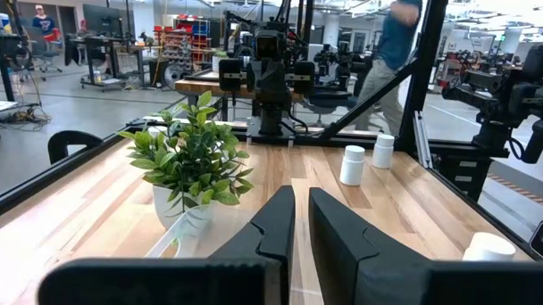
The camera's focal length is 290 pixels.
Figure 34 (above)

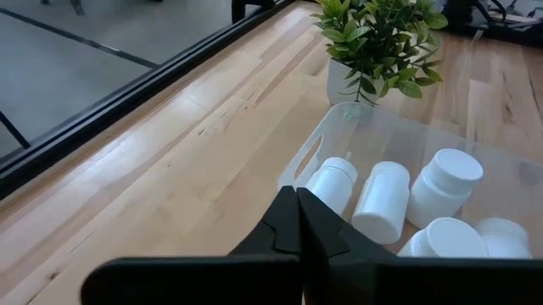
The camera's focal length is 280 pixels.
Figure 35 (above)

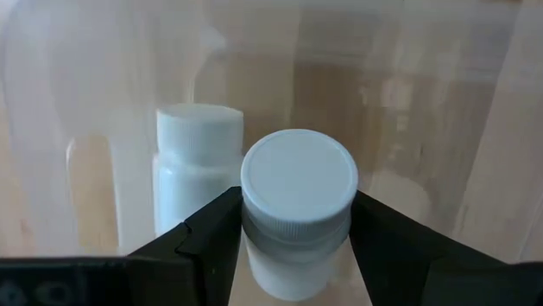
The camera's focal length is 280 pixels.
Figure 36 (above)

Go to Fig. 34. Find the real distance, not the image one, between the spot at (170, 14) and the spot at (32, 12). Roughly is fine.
Straight-line distance, the spot at (170, 14) to the spot at (32, 12): 1.8 m.

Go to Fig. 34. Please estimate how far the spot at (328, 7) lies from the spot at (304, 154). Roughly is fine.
The distance of the spot at (328, 7) from the spot at (304, 154) is about 3.7 m.

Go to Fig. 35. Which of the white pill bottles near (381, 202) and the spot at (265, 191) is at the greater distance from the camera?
Between the white pill bottles near (381, 202) and the spot at (265, 191), the greater distance from the camera belongs to the spot at (265, 191).

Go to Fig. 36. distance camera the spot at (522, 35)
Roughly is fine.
The spot at (522, 35) appears at a camera distance of 0.1 m.

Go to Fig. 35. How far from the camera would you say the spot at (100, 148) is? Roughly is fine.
Measured from the camera, the spot at (100, 148) is 0.3 m away.

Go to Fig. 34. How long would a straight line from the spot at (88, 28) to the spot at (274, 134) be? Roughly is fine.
The distance from the spot at (88, 28) to the spot at (274, 134) is 4.7 m.

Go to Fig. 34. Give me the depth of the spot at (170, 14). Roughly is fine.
The camera is separated from the spot at (170, 14) by 4.1 m.

